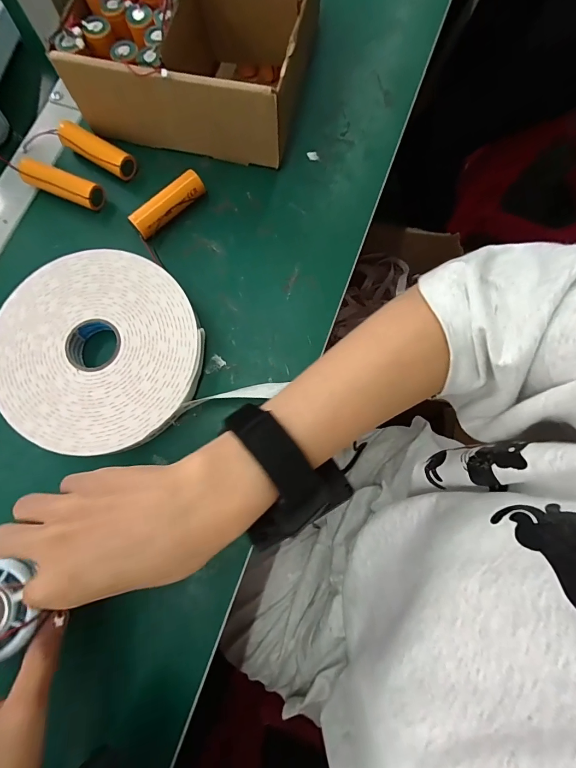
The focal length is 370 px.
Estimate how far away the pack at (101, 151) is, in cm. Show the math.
Edge pixels: (57, 127), (136, 173)
Actual span ≈ 8.4 cm
Span in the image = √((136 - 57)² + (173 - 127)²) = 91 px
Distance from the camera = focal length · actual span / span in the image = 370 · 8.4 / 91 = 34.2 cm
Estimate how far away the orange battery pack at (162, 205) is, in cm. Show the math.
Edge pixels: (135, 229), (200, 178)
Actual span ≈ 7.3 cm
Span in the image = √((200 - 135)² + (229 - 178)²) = 83 px
Distance from the camera = focal length · actual span / span in the image = 370 · 7.3 / 83 = 32.5 cm
